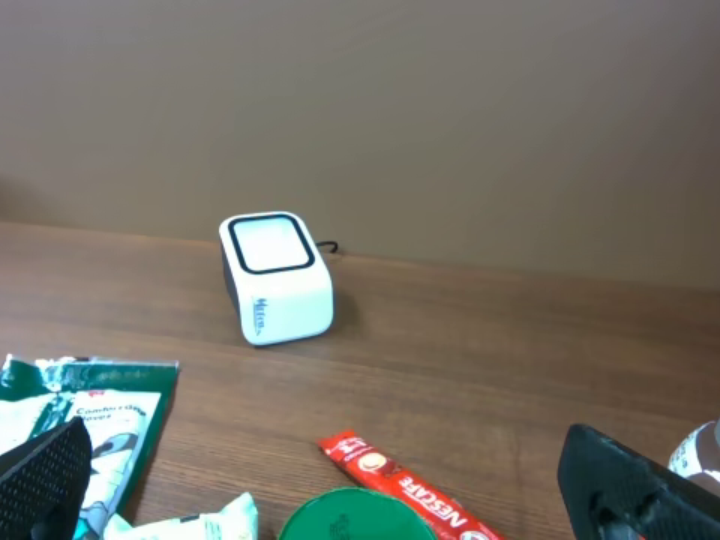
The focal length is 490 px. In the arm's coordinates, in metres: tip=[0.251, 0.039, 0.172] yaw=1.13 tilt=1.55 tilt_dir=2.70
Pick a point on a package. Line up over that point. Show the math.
Package: at (114, 392)
Spot straight below the gripper: below the picture
Gap right in the picture: about -0.158 m
Gap up in the picture: about 0.224 m
Picture right, in the arm's axes = (cos(yaw), sin(yaw)) = (cos(1.13), sin(1.13)) = (0.427, 0.904)
Picture up, in the arm's axes = (-sin(yaw), cos(yaw)) = (-0.904, 0.427)
Move = gap right * picture right + gap up * picture up = -0.158 * (0.427, 0.904) + 0.224 * (-0.904, 0.427) = (-0.270, -0.047) m
New position = tip + move = (0.251, 0.039) + (-0.270, -0.047) = (-0.019, -0.008) m
Distance to move = sqrt((-0.270)^2 + (-0.047)^2) = 0.274 m
Lined up already (within 0.02 m)? 0.274 >= 0.02, so no
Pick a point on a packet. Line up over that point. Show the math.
Packet: at (357, 458)
Spot straight below the gripper: below the picture
Gap right in the picture: about 0.025 m
Gap up in the picture: about 0.162 m
Picture right, in the arm's axes = (cos(yaw), sin(yaw)) = (cos(1.13), sin(1.13)) = (0.427, 0.904)
Picture up, in the arm's axes = (-sin(yaw), cos(yaw)) = (-0.904, 0.427)
Move = gap right * picture right + gap up * picture up = 0.025 * (0.427, 0.904) + 0.162 * (-0.904, 0.427) = (-0.136, 0.092) m
New position = tip + move = (0.251, 0.039) + (-0.136, 0.092) = (0.115, 0.131) m
Distance to move = sqrt((-0.136)^2 + 0.092^2) = 0.164 m
Lined up already (within 0.02 m)? 0.164 >= 0.02, so no
